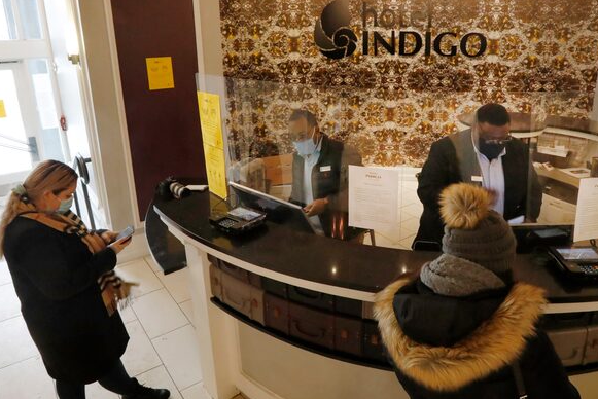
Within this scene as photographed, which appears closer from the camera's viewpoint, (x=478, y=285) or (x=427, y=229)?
(x=478, y=285)

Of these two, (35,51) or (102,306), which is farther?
(35,51)

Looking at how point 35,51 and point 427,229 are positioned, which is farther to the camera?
point 35,51

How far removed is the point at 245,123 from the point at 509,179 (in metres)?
1.24

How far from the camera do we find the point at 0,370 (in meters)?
2.83

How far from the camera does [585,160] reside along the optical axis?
2049 millimetres

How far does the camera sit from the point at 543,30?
4.90 m

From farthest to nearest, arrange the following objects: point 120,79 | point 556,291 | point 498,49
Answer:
point 498,49
point 120,79
point 556,291

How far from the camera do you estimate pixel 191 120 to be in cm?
398

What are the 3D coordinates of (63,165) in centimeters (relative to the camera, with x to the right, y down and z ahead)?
(-100, -15, 195)

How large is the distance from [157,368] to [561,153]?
96.8 inches

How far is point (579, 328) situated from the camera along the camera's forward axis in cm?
169

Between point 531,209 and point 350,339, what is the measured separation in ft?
3.14

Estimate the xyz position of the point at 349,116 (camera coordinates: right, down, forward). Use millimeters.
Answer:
(243, -403, 2237)

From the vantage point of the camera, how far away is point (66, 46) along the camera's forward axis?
397 centimetres

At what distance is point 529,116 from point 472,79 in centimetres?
343

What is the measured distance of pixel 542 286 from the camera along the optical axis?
1608 mm

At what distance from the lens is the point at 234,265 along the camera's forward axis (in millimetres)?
2042

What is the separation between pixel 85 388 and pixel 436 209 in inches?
86.2

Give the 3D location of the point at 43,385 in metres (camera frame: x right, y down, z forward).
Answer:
(-1.47, 1.07, 2.71)

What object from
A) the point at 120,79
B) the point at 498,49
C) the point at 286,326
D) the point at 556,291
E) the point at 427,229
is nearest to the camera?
the point at 556,291

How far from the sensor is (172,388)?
8.64ft

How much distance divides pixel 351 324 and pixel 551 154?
1.22 meters
